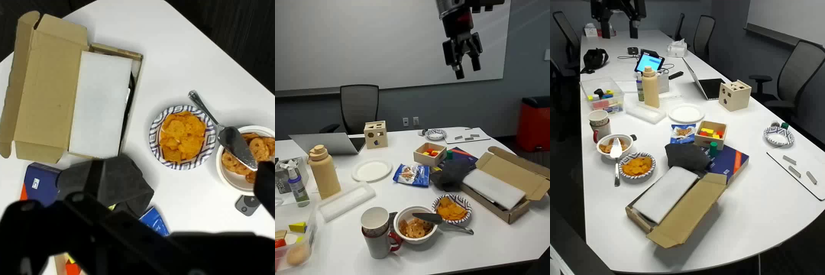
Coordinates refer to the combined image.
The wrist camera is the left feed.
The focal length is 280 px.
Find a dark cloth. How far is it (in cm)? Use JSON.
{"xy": [108, 183], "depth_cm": 64.0}
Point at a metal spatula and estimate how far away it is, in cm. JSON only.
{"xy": [234, 143], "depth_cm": 59.2}
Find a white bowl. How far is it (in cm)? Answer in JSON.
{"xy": [222, 167], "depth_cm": 63.2}
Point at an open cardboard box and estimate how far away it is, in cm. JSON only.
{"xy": [49, 92], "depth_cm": 62.3}
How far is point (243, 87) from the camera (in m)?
0.640
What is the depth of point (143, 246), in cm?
8.1
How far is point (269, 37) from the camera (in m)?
1.359
